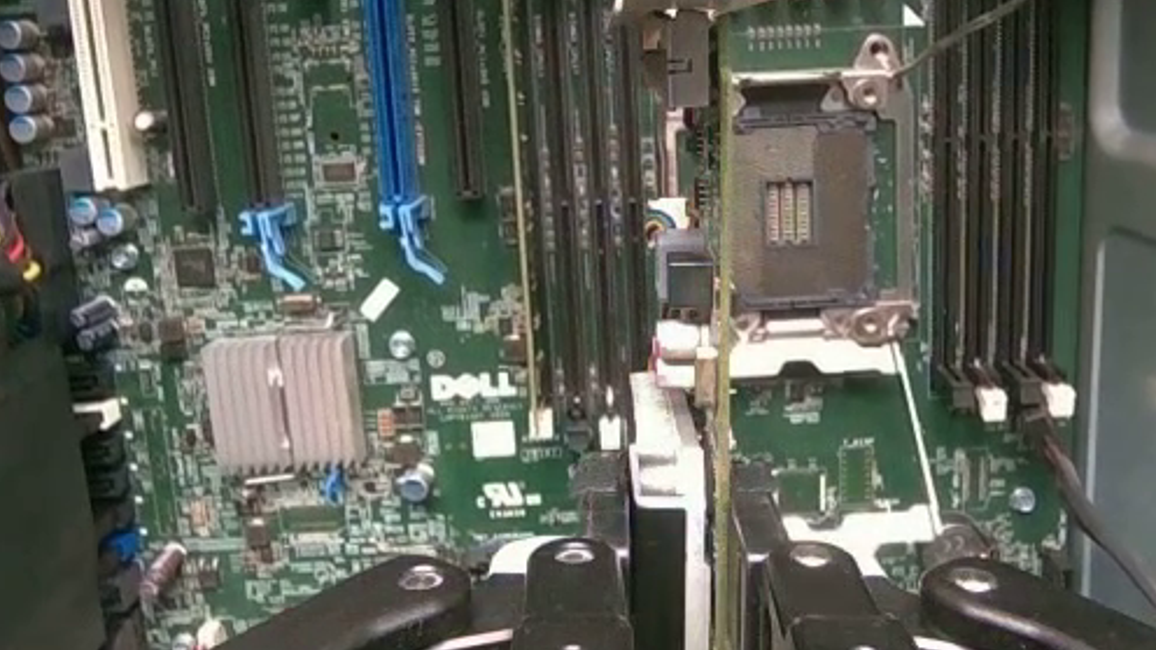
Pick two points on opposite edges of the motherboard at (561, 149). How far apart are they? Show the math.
Actual size: about 30.5 cm
Endpoints: (69, 202), (1082, 95)
Size in pixels = sqrt((1082 - 69)^2 + (202 - 95)^2) = 1019 px
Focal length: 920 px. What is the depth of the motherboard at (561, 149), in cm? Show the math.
Distance = focal length * actual size / size in pixels = 920 * 30.5 / 1019 = 27.5 cm
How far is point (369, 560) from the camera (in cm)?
29.7
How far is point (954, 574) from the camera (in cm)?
10.3
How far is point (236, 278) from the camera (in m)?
0.282
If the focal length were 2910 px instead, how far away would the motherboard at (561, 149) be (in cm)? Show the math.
Distance = focal length * actual size / size in pixels = 2910 * 30.5 / 1019 = 87.1 cm
